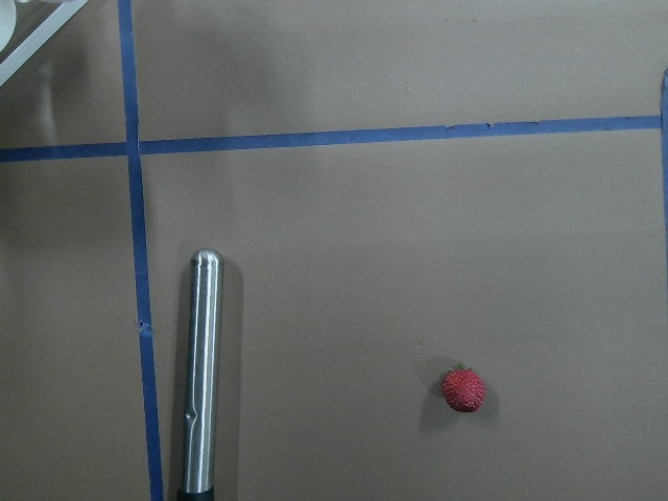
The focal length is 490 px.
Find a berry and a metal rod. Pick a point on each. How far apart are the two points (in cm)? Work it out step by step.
Berry: pixel (462, 386), depth ≈ 34.2 cm
Metal rod: pixel (207, 261), depth ≈ 34.5 cm
Difference across the image ≈ 20.1 cm
Depth difference = 34.5 − 34.2 = 0.3 cm
Distance = √(difference across the image² + depth difference²) = √(20.1² + 0.3²) = 20.1 cm
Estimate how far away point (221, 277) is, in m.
0.35
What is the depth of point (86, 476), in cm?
36.6
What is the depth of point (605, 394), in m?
0.37
